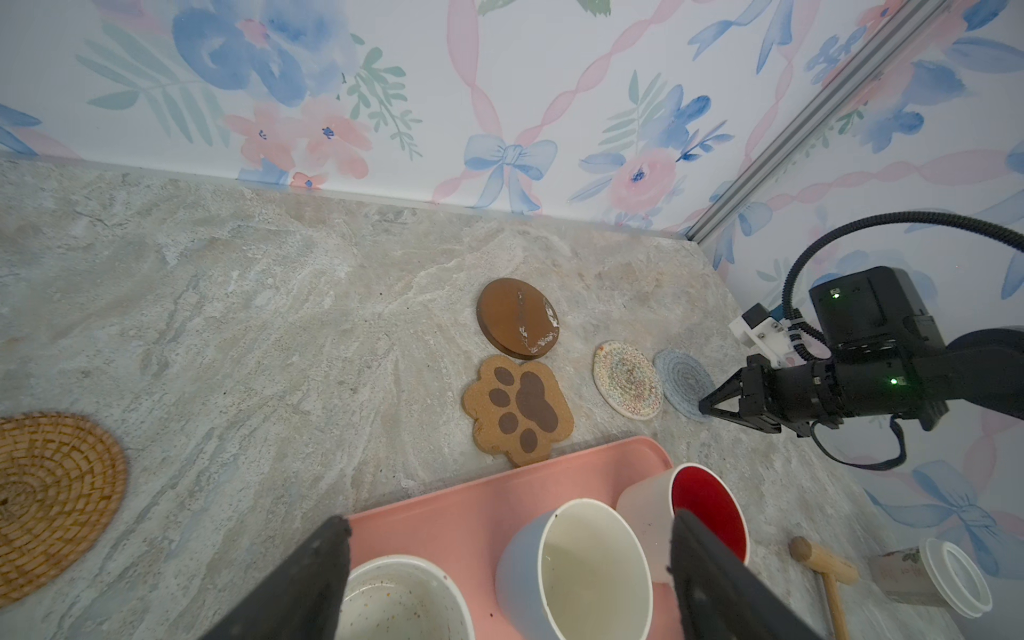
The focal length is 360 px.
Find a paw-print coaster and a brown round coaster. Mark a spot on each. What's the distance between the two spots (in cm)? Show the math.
Paw-print coaster: at (517, 407), depth ≈ 37.2 cm
Brown round coaster: at (517, 318), depth ≈ 43.1 cm
Difference across the image ≈ 8.7 cm
Depth difference = 43.1 - 37.2 = 5.9 cm
Total distance = sqrt(difference across the image^2 + depth difference^2) = sqrt(8.7^2 + 5.9^2) = 10.5 cm
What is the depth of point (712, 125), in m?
0.59
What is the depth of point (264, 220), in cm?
38.0
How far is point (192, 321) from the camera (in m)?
0.30
